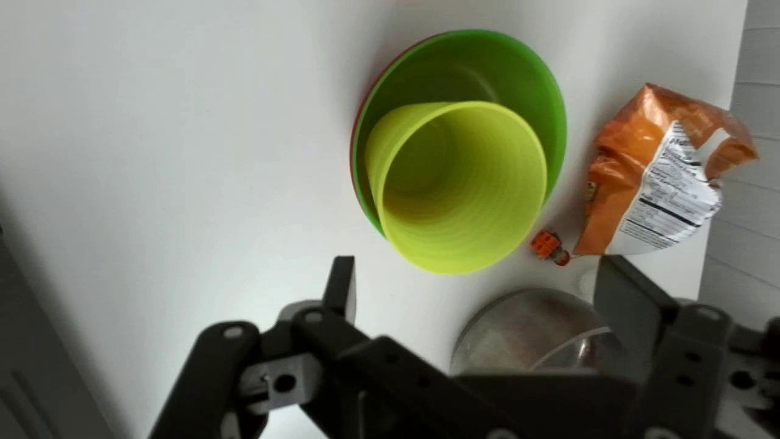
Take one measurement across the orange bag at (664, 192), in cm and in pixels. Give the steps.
True size ≈ 9.0 cm
Edge pixels: (595, 140), (703, 222)
Size in the image = sqrt((703 - 595)^2 + (222 - 140)^2) = 136 px
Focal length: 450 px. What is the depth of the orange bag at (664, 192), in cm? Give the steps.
Depth = focal length * true size / size in the image = 450 * 9.0 / 136 = 29.8 cm
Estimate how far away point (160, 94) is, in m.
0.23
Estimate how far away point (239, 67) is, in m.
0.24
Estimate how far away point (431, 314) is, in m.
0.35
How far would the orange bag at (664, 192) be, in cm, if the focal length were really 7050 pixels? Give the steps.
Depth = focal length * true size / size in the image = 7050 * 9.0 / 136 = 466.5 cm
